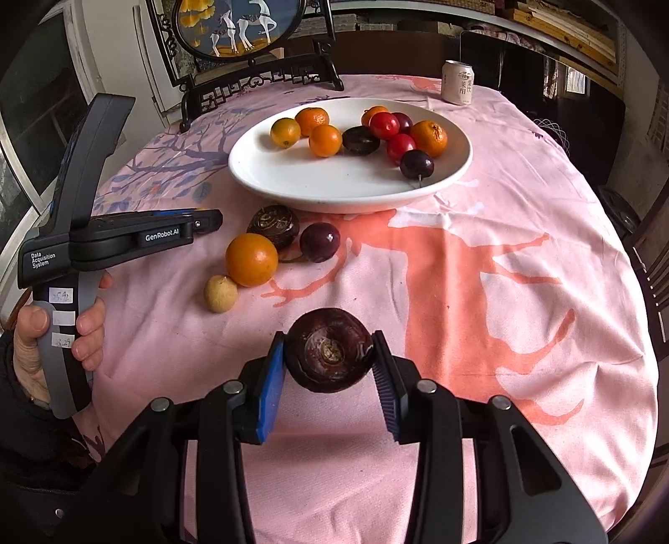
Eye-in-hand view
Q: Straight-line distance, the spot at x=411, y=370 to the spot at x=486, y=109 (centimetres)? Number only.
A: 51.6
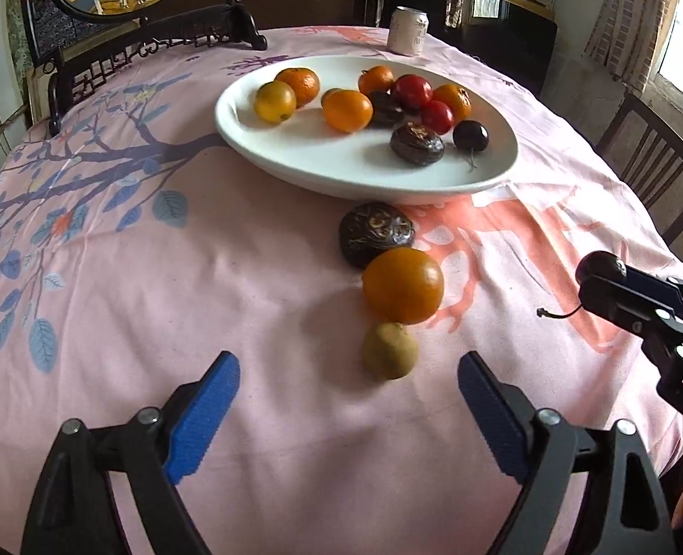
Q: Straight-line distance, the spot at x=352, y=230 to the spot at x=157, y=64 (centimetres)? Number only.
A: 54.1
